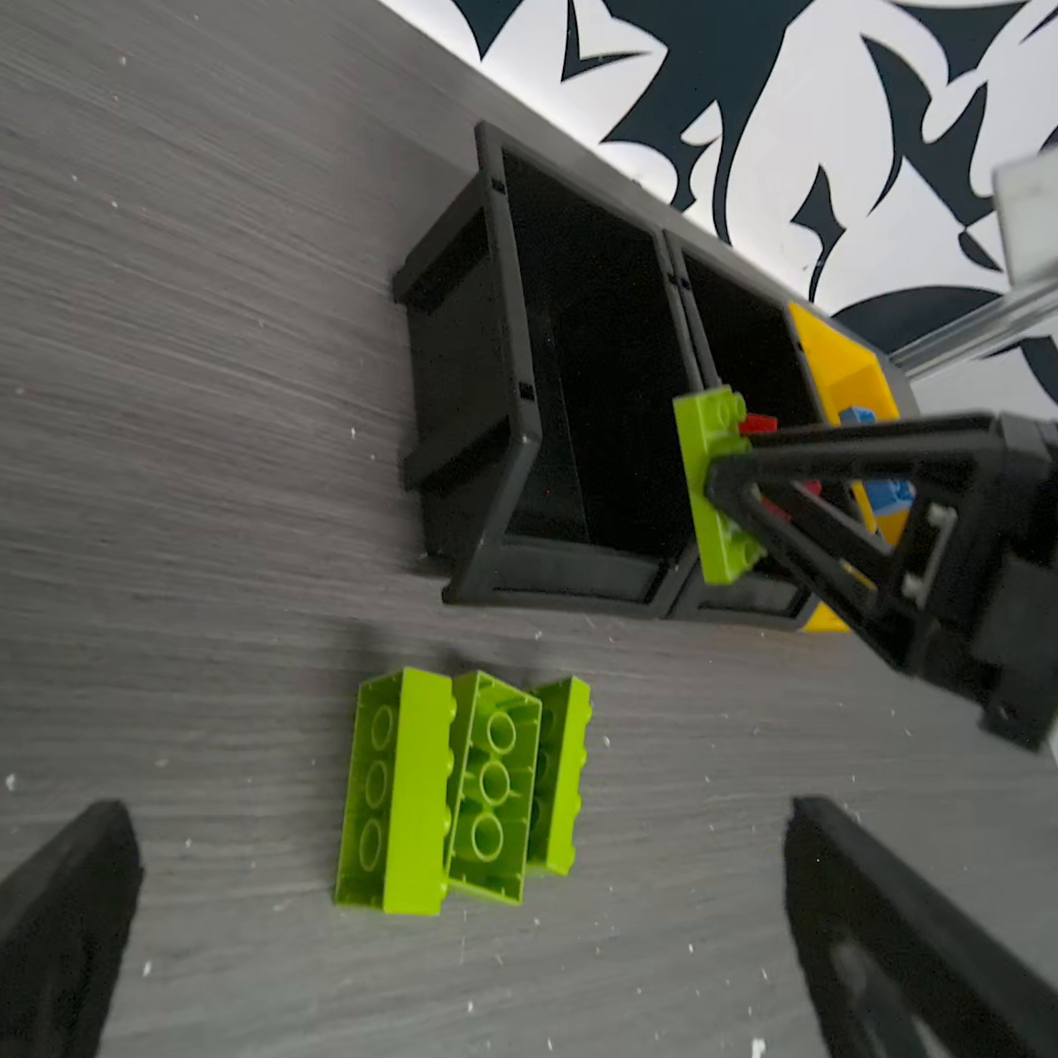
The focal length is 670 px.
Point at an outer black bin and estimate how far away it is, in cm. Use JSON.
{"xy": [552, 358], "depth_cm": 37.2}
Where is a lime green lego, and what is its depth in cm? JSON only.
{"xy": [565, 696], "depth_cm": 25.5}
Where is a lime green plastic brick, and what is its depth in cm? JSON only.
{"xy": [385, 867], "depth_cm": 19.0}
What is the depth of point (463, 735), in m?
0.23
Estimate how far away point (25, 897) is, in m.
0.07
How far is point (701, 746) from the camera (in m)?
0.34
